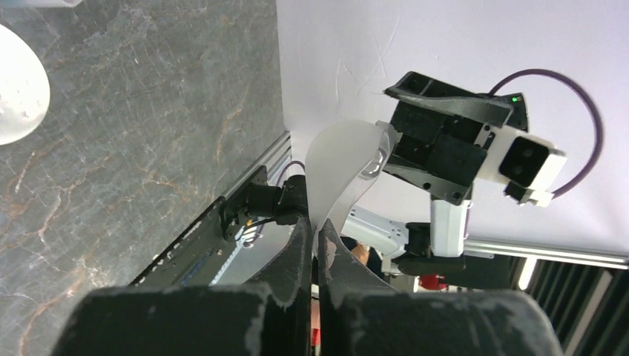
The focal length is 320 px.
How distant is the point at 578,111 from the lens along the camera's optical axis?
706 millimetres

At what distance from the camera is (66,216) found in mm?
276

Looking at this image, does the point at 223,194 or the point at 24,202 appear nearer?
the point at 24,202

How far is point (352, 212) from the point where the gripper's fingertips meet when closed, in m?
0.46

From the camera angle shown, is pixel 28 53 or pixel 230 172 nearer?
pixel 28 53

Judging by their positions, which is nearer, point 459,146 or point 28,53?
point 28,53

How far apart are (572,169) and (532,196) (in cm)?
62.4

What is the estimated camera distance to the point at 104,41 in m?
0.30

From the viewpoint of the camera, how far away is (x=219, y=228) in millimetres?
538

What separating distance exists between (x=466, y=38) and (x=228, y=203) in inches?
23.91

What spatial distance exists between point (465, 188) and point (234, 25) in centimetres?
44.9

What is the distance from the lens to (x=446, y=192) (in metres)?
0.32

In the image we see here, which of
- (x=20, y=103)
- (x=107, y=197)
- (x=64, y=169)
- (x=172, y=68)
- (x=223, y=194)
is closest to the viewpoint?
(x=20, y=103)

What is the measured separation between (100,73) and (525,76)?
78.0cm

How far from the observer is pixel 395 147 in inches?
13.37

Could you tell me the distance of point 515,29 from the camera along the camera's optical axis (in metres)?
0.66

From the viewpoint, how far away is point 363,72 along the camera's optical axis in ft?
2.53

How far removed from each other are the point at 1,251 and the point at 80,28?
0.19 m

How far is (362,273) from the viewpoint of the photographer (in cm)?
8.1

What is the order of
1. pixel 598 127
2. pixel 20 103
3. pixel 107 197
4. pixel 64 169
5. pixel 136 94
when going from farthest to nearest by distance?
pixel 598 127, pixel 136 94, pixel 107 197, pixel 64 169, pixel 20 103

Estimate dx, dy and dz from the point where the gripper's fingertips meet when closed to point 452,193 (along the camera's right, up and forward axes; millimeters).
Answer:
(137, 4, 174)

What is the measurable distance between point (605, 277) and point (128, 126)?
67.98 inches

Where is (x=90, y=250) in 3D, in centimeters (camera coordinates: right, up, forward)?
(-21.8, -6.8, 30.1)

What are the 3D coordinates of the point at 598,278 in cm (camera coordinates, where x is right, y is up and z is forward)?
(116.0, -41.4, 132.1)

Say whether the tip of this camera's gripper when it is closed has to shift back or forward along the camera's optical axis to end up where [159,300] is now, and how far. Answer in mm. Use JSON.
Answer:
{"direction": "back", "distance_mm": 117}

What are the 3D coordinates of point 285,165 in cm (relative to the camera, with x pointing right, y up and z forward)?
(-9.1, 3.8, 86.9)

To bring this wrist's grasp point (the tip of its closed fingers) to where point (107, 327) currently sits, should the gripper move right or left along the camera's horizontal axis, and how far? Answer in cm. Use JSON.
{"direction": "left", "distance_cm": 1.9}
